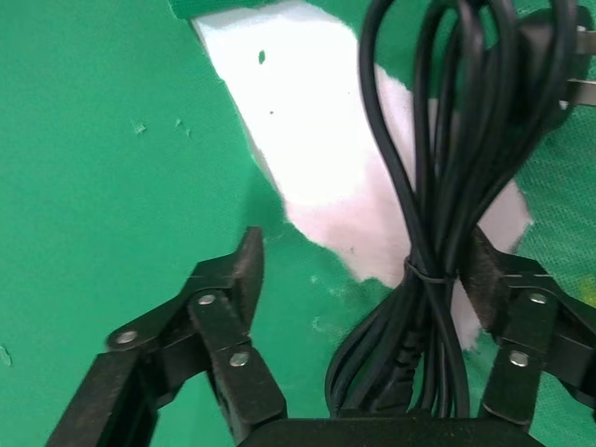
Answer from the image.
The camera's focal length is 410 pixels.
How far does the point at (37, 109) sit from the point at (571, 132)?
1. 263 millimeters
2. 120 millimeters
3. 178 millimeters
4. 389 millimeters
1. 263 millimeters

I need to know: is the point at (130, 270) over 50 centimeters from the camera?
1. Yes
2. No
2. No

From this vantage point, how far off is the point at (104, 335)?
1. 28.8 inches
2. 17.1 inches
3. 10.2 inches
3. 10.2 inches

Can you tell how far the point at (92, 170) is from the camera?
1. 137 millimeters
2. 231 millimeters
2. 231 millimeters

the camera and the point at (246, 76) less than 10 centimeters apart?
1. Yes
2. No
2. No

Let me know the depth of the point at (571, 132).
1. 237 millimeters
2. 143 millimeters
2. 143 millimeters

